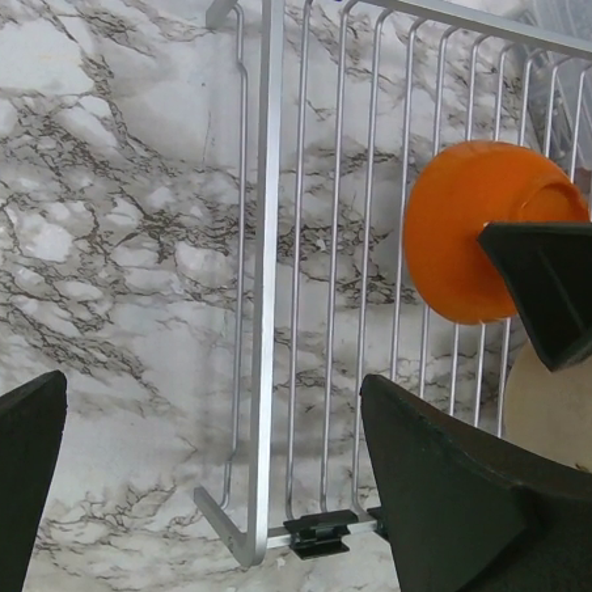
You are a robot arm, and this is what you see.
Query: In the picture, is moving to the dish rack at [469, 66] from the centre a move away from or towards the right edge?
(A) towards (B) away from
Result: A
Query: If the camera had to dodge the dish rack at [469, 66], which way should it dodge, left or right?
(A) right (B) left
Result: B
